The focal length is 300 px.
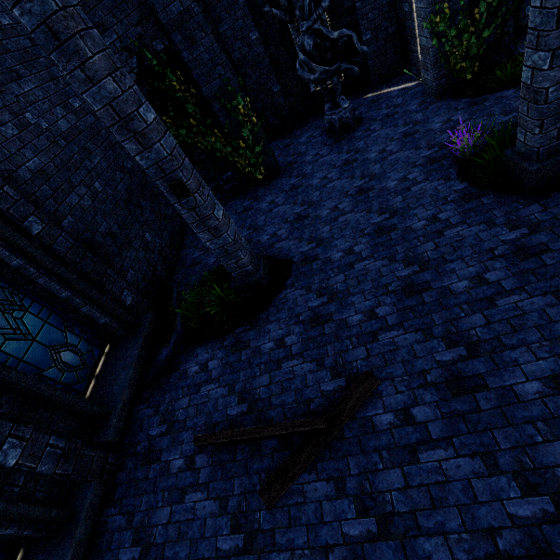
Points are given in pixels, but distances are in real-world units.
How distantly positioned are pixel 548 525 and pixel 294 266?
463 cm

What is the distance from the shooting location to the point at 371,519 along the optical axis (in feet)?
9.50

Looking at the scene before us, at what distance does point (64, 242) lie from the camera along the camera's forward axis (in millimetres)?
5188

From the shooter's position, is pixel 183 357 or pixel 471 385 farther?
pixel 183 357

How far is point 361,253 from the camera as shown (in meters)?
5.33

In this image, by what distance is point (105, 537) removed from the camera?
157 inches

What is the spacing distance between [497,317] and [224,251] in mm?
4037

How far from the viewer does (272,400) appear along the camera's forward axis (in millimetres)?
4223

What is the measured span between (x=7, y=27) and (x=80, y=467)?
8027 millimetres

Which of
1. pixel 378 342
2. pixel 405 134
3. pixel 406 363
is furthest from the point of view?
pixel 405 134

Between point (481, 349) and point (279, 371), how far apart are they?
2.66 metres

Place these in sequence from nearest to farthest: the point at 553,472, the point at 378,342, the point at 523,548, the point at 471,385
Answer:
the point at 523,548 → the point at 553,472 → the point at 471,385 → the point at 378,342

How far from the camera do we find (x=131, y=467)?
4546mm

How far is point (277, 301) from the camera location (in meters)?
5.50

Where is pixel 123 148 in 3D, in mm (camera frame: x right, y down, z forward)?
(-4072, -3419, 7820)

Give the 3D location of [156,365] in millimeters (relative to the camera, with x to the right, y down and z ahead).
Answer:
(-2309, 1605, 5546)

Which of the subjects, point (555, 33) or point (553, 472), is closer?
point (553, 472)

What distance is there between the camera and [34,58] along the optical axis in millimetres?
6168

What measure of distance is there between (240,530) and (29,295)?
4659mm

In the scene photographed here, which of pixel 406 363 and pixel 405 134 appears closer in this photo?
pixel 406 363

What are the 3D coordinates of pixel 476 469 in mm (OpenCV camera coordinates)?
(1889, 1818, 2799)

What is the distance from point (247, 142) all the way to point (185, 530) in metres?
8.17

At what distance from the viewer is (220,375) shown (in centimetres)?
495
